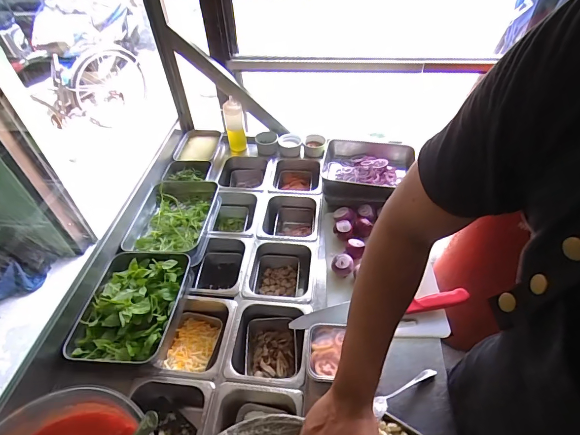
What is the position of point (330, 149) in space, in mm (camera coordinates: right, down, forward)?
(120, -202, 1048)

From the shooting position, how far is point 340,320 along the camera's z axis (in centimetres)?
73.8

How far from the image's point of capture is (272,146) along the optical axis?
1138 mm

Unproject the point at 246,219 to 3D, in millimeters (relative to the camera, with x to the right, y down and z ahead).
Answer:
(-127, 5, 1028)

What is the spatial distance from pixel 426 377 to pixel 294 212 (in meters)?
0.558

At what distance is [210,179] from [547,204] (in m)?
0.946

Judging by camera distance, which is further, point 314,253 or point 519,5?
point 519,5

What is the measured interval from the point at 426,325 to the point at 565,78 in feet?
1.931

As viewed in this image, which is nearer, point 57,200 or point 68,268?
point 57,200

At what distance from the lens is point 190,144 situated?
1.164 m

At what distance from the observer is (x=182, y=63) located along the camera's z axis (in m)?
1.190

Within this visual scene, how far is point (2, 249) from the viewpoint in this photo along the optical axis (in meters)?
1.703

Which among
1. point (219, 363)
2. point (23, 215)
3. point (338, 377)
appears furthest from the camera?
point (23, 215)

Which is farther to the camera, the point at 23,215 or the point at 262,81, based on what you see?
the point at 23,215

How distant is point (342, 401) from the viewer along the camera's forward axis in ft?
1.587

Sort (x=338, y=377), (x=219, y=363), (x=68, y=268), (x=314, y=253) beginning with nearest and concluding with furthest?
(x=338, y=377)
(x=219, y=363)
(x=314, y=253)
(x=68, y=268)

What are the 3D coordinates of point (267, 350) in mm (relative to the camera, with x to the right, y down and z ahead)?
(-50, 291, 771)

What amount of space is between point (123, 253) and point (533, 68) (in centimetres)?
82.6

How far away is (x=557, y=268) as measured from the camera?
250 millimetres

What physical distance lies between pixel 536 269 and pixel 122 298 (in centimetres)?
72.2

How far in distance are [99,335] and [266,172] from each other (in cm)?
63.7

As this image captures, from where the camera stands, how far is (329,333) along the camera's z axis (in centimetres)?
69.0

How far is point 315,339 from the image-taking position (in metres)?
0.687
